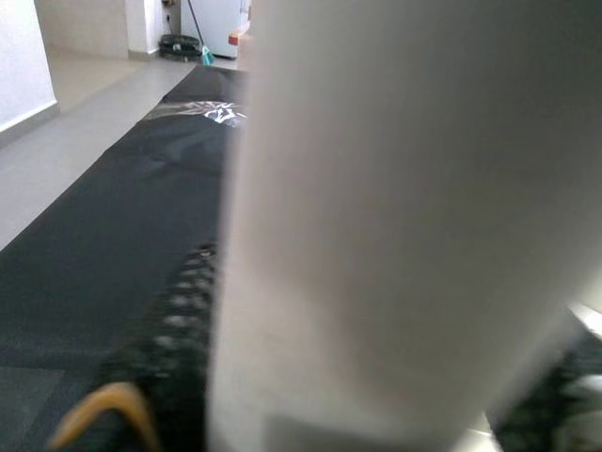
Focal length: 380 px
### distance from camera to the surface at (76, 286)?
Roughly 19.1 centimeters.

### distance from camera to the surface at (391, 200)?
Roughly 4.8 centimeters.

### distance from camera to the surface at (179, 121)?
Roughly 37.4 centimeters.

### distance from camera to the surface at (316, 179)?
Roughly 5.0 centimeters.

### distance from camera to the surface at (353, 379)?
Roughly 6.1 centimeters.

